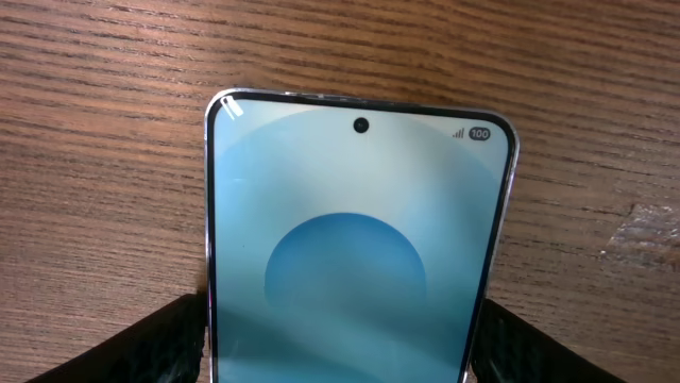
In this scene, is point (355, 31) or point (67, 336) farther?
point (67, 336)

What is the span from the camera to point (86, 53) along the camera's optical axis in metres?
0.081

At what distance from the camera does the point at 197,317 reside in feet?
0.304

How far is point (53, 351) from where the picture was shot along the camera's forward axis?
0.103m

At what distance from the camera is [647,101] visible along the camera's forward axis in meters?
0.082

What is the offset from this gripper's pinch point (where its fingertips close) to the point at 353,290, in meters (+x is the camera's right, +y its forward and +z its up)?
(0.004, -0.009, 0.009)

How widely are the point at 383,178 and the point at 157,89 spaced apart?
0.058m

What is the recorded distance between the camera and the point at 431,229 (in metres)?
0.083

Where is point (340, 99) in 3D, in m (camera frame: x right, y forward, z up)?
(0.000, 0.081, 0.022)

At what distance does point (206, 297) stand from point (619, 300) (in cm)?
11.7

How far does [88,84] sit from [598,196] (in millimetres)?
131

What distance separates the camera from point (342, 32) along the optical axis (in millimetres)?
79

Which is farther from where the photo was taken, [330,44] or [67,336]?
[67,336]

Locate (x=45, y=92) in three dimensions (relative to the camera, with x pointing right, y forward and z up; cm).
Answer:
(-7.2, 8.4, 2.5)

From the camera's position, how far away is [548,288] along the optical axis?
0.095 m

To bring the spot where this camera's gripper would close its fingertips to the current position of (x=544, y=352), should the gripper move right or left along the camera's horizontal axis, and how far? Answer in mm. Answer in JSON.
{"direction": "right", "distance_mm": 40}

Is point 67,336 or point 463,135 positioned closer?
point 463,135

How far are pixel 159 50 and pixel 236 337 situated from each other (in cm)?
7.3

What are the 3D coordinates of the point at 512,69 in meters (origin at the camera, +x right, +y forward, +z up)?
(0.040, 0.080, 0.029)

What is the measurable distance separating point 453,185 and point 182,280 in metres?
0.077

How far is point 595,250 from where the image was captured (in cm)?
9.2

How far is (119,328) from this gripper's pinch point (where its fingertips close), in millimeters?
65

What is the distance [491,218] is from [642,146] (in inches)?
1.66

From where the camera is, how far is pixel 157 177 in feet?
0.291
